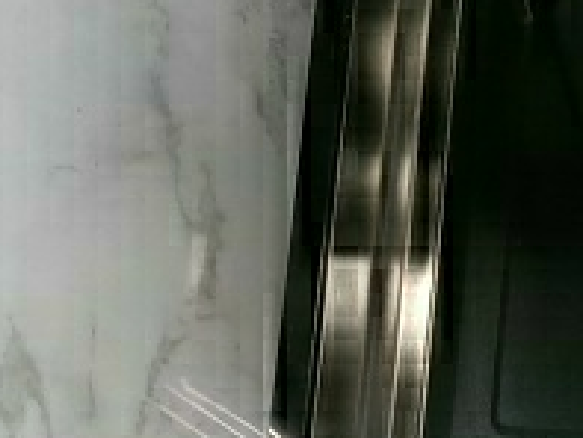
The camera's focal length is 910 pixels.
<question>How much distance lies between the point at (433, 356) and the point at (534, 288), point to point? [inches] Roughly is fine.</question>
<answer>About 2 in.</answer>
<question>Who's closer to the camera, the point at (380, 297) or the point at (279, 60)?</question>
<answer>The point at (380, 297).</answer>
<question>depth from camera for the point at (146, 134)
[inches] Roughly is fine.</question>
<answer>About 10 in.</answer>
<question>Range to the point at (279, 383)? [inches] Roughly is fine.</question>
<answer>About 9 in.</answer>
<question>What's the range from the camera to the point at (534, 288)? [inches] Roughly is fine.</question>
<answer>About 10 in.</answer>
